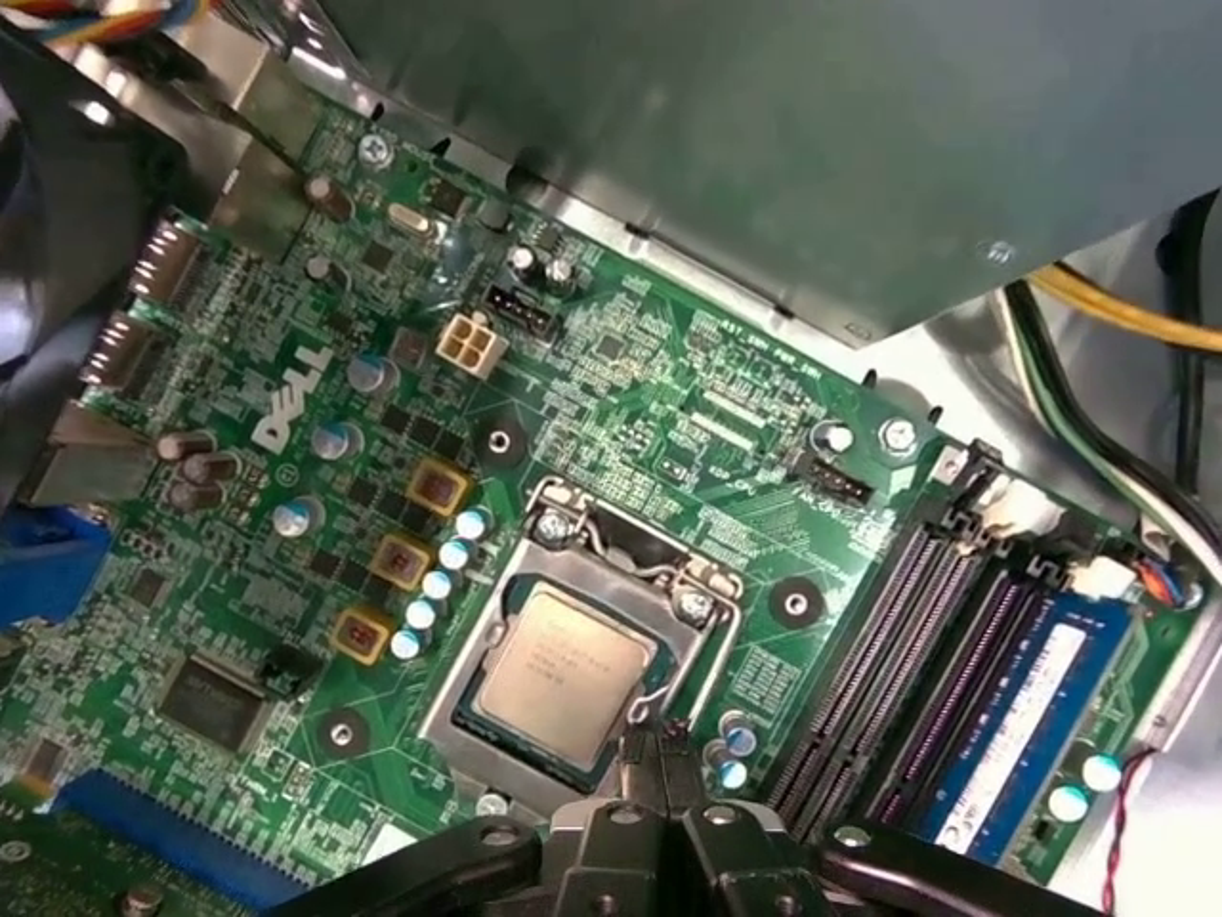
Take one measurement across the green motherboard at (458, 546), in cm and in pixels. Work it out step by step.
Actual size ≈ 15.9 cm
Edge pixels: (285, 872), (615, 255)
Size in pixels = √((615 − 285)² + (872 − 255)²) = 700 px
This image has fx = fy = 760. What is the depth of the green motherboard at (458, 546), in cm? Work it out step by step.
Distance = focal length × actual size / size in pixels = 760 × 15.9 / 700 = 17.3 cm
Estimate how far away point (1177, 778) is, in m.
0.177
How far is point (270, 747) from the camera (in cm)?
17.1
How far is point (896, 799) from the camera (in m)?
0.163
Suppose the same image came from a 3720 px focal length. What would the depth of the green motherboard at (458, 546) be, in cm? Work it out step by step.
Distance = focal length × actual size / size in pixels = 3720 × 15.9 / 700 = 84.5 cm
